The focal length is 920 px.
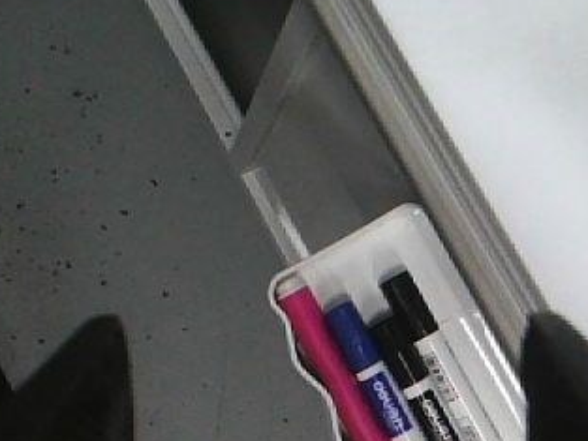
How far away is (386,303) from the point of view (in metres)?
0.44

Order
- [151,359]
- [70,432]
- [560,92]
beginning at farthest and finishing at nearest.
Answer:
[151,359] → [560,92] → [70,432]

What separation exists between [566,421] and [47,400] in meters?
0.05

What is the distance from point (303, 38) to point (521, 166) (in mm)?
194

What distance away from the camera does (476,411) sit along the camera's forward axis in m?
0.43

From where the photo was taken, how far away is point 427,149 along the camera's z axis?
11.40 inches

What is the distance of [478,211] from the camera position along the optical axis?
28.6 cm

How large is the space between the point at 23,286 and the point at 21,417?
1.00 meters

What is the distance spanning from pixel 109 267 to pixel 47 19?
1.017 ft

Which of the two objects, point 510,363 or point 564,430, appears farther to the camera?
point 510,363

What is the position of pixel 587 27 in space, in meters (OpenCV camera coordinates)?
(0.083, -0.054, 0.252)

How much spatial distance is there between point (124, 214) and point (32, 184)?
0.11 metres

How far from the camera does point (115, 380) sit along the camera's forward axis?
3.86 inches

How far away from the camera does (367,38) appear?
29.2 cm

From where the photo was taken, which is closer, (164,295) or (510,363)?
(510,363)

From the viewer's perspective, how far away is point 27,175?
1069mm

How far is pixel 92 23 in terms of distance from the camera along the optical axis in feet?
3.67

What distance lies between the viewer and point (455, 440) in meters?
0.42

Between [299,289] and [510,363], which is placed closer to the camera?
[510,363]

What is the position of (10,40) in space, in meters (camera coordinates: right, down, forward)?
(-0.336, -0.214, 1.097)

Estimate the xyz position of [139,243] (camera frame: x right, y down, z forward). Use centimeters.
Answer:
(-17.7, 2.5, 107.9)

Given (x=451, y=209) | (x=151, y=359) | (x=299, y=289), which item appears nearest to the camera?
(x=451, y=209)

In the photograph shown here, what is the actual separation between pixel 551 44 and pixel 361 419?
8.58 inches
